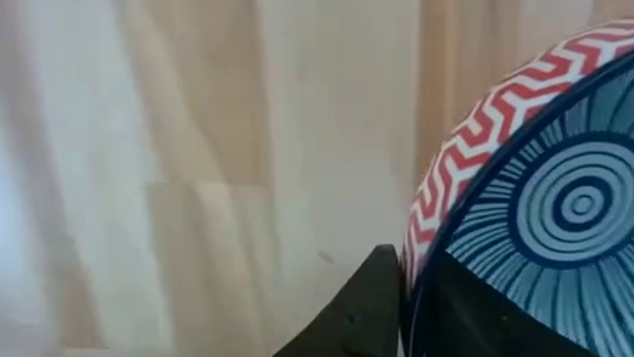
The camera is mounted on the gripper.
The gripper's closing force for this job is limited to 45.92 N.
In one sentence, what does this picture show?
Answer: It shows a close-up of a patterned bowl beside a dark gripper over a light wooden surface.
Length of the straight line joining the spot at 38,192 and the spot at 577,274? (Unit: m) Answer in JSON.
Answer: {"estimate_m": 0.171}
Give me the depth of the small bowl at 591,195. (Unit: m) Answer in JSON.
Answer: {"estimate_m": 0.119}
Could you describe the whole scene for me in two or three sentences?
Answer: A patterned bowl sits at the right side of the view, with a red and white zigzag design on its outside and blue rings and stripes on its inside. Dark gripper parts reach in from the bottom edge near the bowl. The background is a pale, wood-grained surface made of strips in light and tan shades.
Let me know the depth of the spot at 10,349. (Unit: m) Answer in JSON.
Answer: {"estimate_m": 0.190}
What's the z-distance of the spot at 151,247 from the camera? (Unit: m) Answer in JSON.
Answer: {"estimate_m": 0.165}
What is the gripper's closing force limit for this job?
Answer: The closing force limit is 45.92 N.
